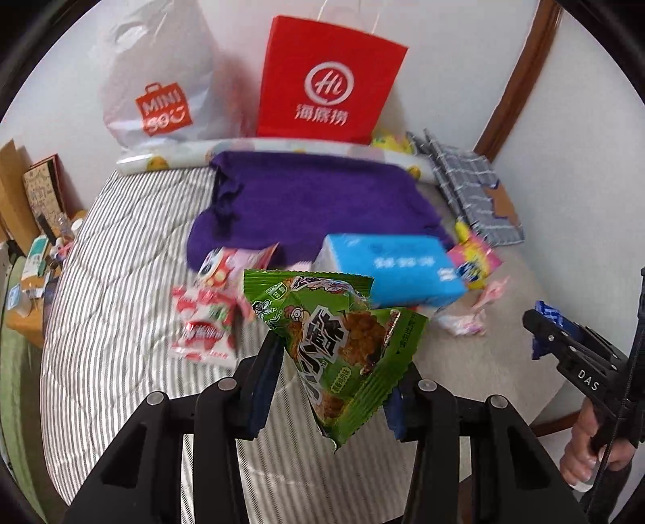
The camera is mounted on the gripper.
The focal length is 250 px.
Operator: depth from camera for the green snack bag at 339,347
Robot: Its depth is about 7.9 cm.
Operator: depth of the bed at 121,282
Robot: The bed at 121,282 sits about 21.5 cm away.
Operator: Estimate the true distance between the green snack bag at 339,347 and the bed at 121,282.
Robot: About 27.7 cm.
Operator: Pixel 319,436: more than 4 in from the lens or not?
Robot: Yep
